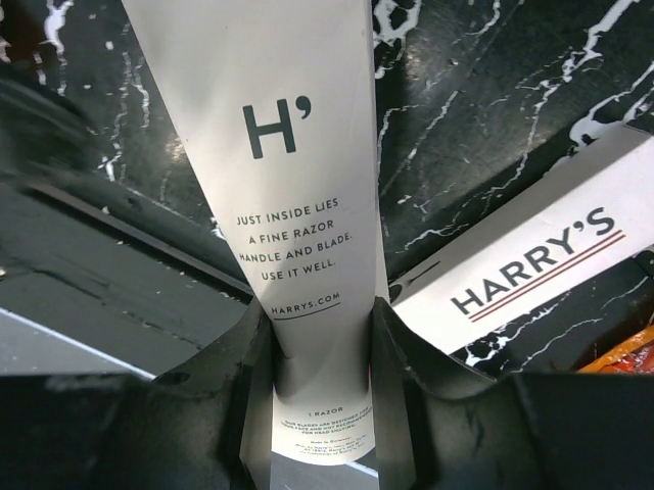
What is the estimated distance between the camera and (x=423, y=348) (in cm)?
8.9

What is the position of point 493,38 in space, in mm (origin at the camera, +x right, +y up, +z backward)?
(83, 109, -204)

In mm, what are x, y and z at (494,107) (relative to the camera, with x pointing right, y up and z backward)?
(91, 79, -221)

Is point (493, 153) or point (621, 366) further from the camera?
point (621, 366)

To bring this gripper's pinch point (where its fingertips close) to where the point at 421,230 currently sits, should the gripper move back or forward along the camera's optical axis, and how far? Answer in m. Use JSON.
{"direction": "forward", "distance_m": 0.113}

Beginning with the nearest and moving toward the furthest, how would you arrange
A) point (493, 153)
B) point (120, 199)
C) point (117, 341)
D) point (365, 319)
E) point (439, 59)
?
1. point (365, 319)
2. point (439, 59)
3. point (493, 153)
4. point (120, 199)
5. point (117, 341)

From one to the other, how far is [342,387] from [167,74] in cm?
10.0

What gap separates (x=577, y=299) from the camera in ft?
0.91

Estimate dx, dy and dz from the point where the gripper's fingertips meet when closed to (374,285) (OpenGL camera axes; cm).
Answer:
(1.5, 0.8, 2.8)

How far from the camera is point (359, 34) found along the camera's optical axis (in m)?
0.09

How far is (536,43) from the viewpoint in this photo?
0.20 meters

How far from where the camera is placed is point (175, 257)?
300 mm

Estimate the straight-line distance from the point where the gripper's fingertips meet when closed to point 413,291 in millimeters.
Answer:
113

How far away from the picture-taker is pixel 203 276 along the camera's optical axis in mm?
303

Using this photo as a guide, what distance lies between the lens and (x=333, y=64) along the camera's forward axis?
9.3cm

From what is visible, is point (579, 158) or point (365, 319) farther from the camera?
point (579, 158)

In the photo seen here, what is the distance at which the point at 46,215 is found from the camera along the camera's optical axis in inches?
11.18

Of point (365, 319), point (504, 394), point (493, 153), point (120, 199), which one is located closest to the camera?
point (504, 394)

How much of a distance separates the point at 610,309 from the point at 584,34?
0.607ft

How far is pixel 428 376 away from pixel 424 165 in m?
0.19

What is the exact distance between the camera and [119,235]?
11.47 inches

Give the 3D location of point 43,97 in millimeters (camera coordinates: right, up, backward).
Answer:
(-48, 25, -66)

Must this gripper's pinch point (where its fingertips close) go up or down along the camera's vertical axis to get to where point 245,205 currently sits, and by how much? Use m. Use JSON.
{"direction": "up", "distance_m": 0.030}

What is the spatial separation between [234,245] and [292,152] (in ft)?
0.10

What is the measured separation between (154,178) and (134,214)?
4.6 cm

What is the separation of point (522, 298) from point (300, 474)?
0.993 ft

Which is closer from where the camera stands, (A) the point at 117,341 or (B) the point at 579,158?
(B) the point at 579,158
